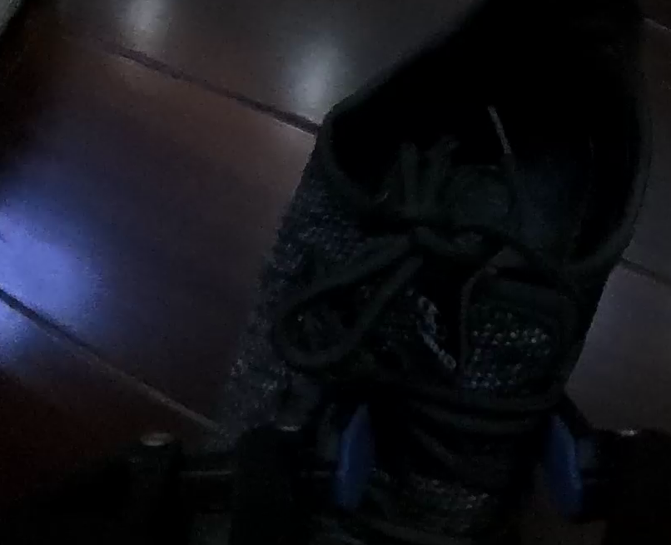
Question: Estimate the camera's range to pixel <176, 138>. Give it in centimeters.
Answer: I'd say 26.7 centimeters.

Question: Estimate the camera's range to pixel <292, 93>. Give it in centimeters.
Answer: I'd say 26.8 centimeters.

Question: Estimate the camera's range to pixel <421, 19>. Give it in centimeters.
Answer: I'd say 27.3 centimeters.

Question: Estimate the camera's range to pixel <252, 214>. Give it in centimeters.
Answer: I'd say 25.6 centimeters.

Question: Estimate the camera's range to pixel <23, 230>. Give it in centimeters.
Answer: I'd say 26.2 centimeters.

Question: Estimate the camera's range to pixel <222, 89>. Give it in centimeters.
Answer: I'd say 27.1 centimeters.

